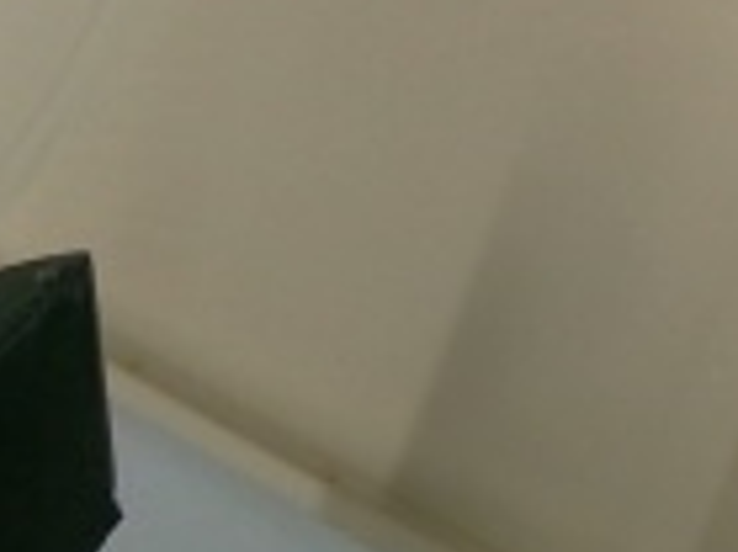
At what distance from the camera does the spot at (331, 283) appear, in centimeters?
14.3 centimeters.
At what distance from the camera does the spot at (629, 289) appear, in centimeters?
12.6 centimeters.
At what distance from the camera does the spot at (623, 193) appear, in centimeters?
12.8 centimeters.
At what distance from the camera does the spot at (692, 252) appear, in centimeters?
12.4 centimeters.
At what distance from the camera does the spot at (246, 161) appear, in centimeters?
15.2 centimeters.
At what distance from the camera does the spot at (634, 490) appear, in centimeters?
12.2 centimeters.
